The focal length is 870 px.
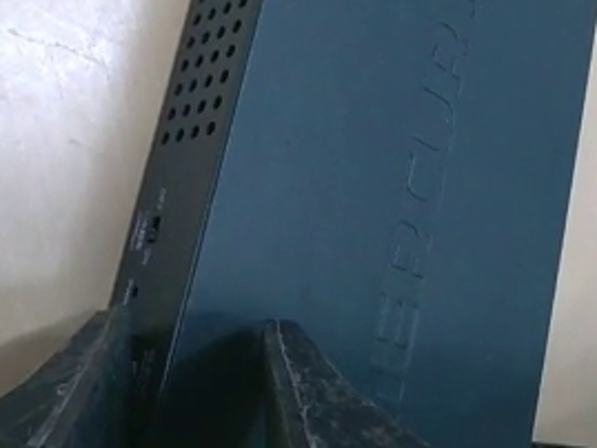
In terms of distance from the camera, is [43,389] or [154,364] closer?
[43,389]

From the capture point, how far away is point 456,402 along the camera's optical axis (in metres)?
0.18

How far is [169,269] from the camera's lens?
148mm

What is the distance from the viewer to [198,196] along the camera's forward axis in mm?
148

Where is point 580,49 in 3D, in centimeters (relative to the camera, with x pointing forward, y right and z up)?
(21.6, 6.8, 4.2)

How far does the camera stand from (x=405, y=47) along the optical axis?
0.581 ft

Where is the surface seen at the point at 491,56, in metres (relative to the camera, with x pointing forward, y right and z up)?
(0.194, 0.042, 0.037)

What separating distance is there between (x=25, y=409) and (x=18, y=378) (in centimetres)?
5.1

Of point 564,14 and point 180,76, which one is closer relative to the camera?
point 180,76

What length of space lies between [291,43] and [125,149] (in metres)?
0.04

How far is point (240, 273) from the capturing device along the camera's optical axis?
0.15m

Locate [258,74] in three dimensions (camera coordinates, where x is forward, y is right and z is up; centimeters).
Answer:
(15.3, -0.7, 2.6)

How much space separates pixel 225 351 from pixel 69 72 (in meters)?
0.06

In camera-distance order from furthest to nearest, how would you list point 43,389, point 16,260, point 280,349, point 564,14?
point 564,14 > point 16,260 > point 280,349 > point 43,389

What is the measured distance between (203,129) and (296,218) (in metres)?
0.02

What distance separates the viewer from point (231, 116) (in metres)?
0.15

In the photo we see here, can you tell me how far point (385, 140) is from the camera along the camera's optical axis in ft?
0.56

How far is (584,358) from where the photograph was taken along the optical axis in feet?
0.85

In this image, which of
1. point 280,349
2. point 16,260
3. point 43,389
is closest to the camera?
point 43,389

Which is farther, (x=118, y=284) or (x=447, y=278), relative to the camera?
(x=447, y=278)

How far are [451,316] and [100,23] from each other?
3.58 inches

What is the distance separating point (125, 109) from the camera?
0.16 meters

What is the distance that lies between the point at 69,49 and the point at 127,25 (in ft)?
0.04
